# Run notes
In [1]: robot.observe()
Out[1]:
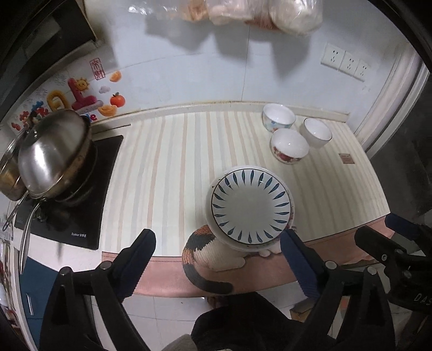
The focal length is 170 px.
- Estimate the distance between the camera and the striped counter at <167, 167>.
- Approximately 443 mm.
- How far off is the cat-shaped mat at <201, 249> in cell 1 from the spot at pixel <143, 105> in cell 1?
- Approximately 505 mm.
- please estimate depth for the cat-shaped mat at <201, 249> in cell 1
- Approximately 338 mm.
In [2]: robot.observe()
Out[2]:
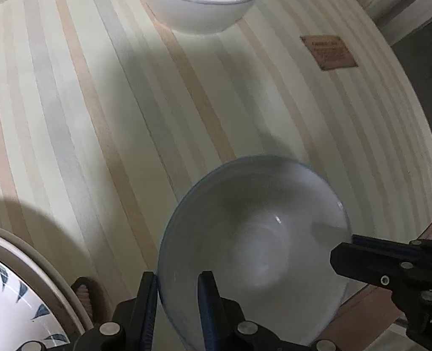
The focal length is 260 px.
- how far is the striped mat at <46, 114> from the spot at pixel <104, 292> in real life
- Approximately 157 mm.
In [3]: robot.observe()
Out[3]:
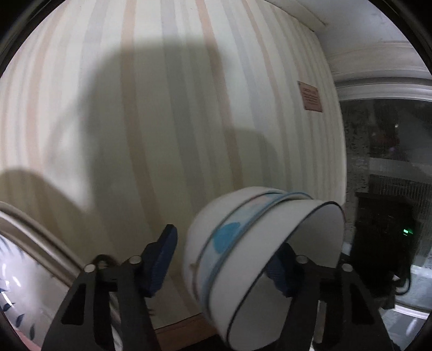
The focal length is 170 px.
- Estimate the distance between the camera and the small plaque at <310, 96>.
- Approximately 213 mm.
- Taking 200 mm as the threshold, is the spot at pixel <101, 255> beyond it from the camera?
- No.
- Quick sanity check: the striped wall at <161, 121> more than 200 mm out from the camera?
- No.
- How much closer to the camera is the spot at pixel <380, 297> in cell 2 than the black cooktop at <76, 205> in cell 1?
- 139 mm.
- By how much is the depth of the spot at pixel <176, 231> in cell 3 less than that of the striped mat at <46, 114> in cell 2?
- 74 mm.
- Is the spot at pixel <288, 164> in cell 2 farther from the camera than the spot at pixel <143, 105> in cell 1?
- No.
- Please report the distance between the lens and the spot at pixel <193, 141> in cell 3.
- Approximately 130 mm.
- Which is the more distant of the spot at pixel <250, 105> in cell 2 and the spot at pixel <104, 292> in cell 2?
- The spot at pixel <250, 105> in cell 2.
